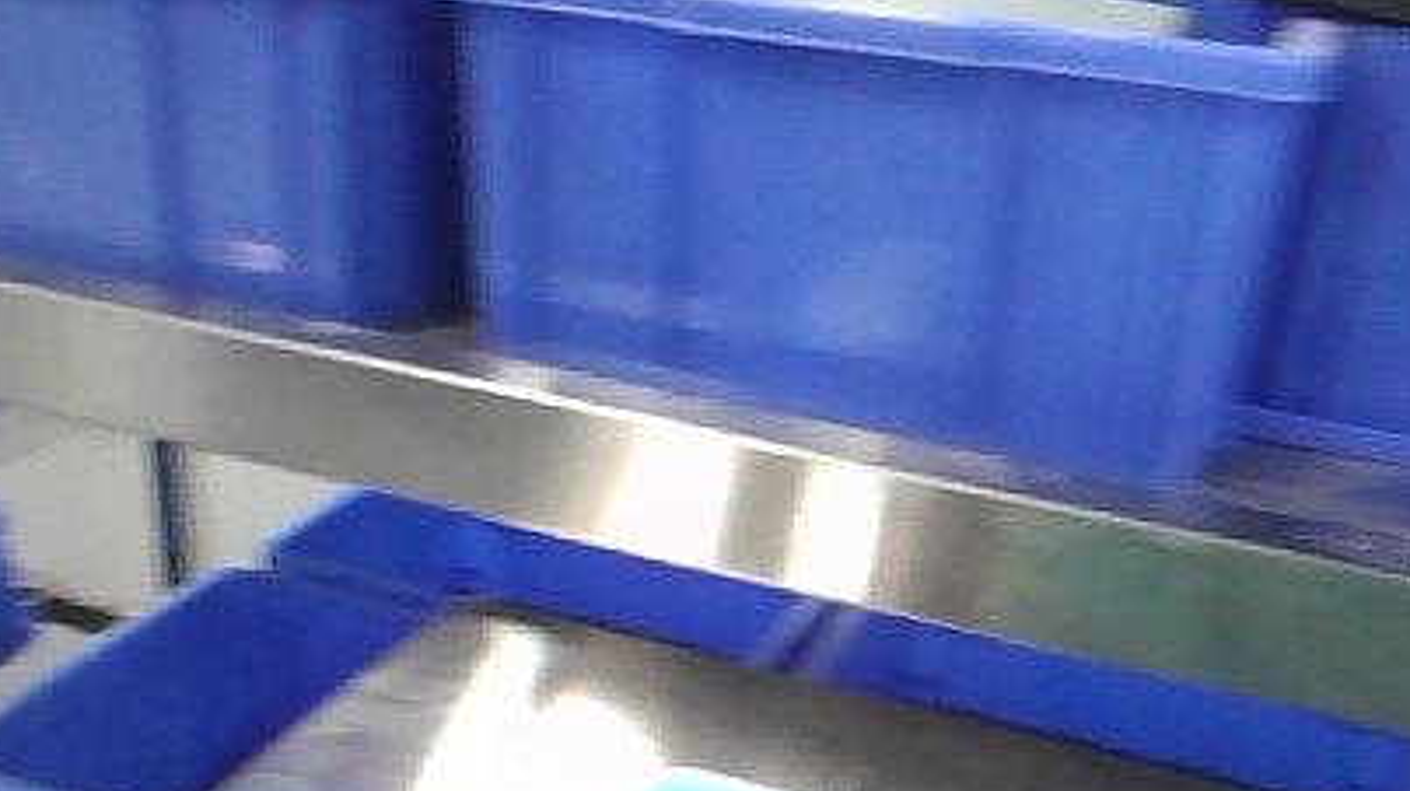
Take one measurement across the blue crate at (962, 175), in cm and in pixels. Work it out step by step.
Real size ~ 33.2 cm
Opposite edges: (467, 71), (1282, 242)
Size in the image = sqrt((1282 - 467)**2 + (242 - 71)**2) = 833 px
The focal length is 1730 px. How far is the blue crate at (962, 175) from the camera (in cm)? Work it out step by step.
Distance = focal length * real size / size in the image = 1730 * 33.2 / 833 = 69.0 cm
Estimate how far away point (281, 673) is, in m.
1.327
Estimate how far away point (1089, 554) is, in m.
0.623
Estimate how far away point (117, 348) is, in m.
0.765
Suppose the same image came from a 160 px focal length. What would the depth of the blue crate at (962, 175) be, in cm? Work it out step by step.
Distance = focal length * real size / size in the image = 160 * 33.2 / 833 = 6.4 cm
